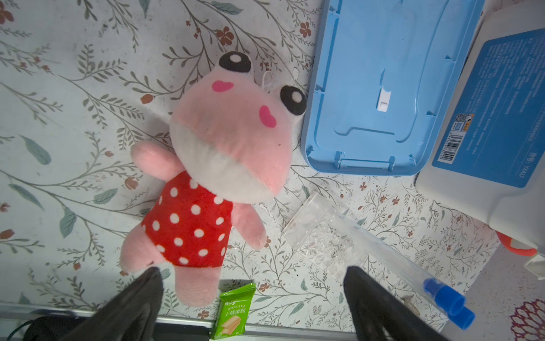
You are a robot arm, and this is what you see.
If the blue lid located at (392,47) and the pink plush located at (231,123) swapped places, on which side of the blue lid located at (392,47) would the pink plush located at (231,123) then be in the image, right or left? right
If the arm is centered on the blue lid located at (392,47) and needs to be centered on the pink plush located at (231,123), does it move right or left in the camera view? left
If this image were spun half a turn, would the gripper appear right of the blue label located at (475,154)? yes
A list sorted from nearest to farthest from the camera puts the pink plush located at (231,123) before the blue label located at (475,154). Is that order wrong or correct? correct
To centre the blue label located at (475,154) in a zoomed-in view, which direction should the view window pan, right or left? right
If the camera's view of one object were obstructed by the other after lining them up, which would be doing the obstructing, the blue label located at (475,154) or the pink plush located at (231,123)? the pink plush
